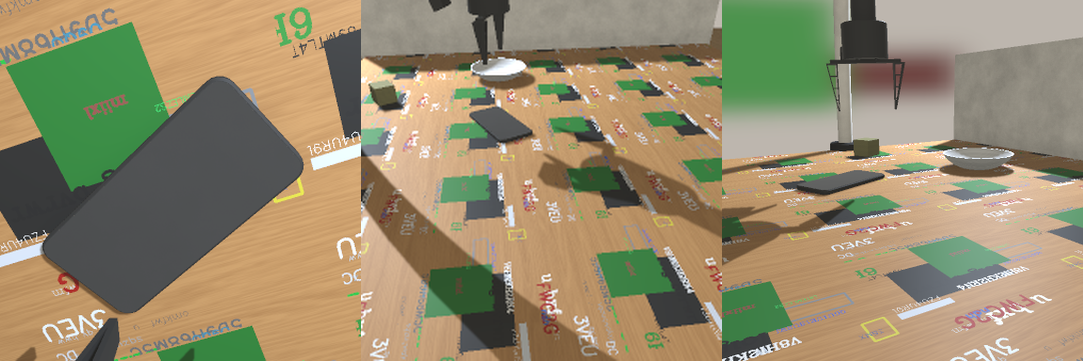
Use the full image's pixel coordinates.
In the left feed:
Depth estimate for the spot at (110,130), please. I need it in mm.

Roughly 235 millimetres.

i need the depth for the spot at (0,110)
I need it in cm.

23.7 centimetres, roughly.

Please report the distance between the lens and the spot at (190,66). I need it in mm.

The spot at (190,66) sits about 216 millimetres away.

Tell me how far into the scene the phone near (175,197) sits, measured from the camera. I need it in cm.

Looks like 23.8 centimetres.

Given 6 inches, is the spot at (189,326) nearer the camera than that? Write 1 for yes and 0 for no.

0

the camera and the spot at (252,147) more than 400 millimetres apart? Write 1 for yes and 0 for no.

0

